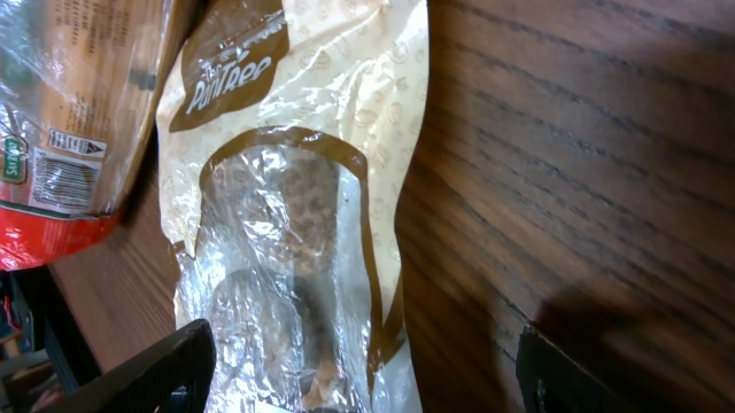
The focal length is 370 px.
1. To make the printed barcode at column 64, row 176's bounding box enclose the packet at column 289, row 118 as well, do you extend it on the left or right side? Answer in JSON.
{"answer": "right"}
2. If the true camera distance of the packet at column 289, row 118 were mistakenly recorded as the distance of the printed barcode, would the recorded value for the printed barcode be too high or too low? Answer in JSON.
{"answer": "too low"}
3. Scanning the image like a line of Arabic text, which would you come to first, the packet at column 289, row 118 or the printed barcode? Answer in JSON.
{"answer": "the packet"}
